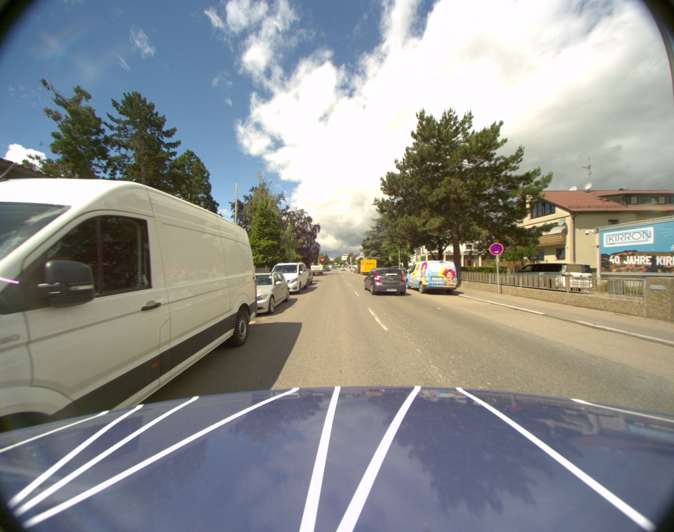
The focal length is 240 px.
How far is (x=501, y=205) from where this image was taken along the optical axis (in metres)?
16.5

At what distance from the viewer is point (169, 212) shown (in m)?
3.01

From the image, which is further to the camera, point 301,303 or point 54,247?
point 301,303

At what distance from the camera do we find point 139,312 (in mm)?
2299

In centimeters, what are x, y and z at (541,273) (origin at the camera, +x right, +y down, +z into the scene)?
(1430, 33, 1667)

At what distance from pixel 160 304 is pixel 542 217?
113 feet

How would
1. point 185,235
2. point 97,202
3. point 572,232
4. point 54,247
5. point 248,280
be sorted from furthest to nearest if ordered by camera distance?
point 572,232 → point 248,280 → point 185,235 → point 97,202 → point 54,247

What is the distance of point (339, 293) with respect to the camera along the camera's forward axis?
1446 centimetres

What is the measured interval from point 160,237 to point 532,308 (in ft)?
37.5

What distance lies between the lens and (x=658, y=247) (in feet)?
46.8

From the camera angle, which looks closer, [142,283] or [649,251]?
[142,283]

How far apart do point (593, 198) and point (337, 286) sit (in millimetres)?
30037

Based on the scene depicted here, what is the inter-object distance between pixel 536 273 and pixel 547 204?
572 inches

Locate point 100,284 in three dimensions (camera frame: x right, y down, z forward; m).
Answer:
(-2.28, 0.15, 2.27)

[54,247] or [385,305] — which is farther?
[385,305]

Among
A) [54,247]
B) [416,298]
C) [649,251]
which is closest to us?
[54,247]

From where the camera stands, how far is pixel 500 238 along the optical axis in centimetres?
1528

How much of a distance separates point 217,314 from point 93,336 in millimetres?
1911

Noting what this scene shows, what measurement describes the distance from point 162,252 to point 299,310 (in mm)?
6762

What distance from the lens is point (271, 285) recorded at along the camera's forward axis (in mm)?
8781

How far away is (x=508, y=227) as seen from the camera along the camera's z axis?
14.8m

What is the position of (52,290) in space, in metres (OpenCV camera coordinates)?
(-1.90, 0.14, 1.58)

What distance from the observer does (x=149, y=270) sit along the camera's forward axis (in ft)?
8.15
